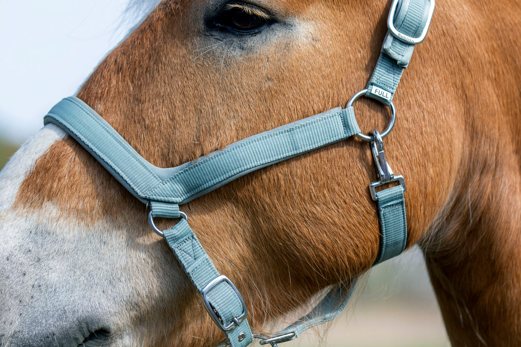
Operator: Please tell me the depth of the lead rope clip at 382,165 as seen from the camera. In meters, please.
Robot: Approximately 0.498 m.
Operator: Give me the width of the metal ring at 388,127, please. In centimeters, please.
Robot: Something like 4.4 cm.
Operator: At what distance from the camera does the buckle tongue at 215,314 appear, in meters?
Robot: Its depth is about 0.481 m.
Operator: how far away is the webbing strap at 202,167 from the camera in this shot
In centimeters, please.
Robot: The depth is 48.6 cm.
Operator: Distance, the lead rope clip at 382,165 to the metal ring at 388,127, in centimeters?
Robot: Estimated: 3.4 cm.
